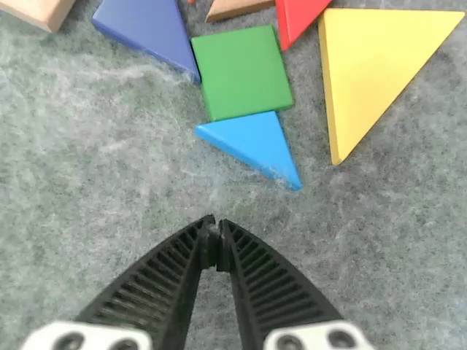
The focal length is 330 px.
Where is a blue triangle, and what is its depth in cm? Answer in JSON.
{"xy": [254, 144], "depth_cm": 12.9}
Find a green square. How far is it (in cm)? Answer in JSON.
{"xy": [243, 70], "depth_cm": 13.2}
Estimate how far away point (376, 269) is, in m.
0.141
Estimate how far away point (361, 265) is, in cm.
14.0
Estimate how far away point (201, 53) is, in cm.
13.0
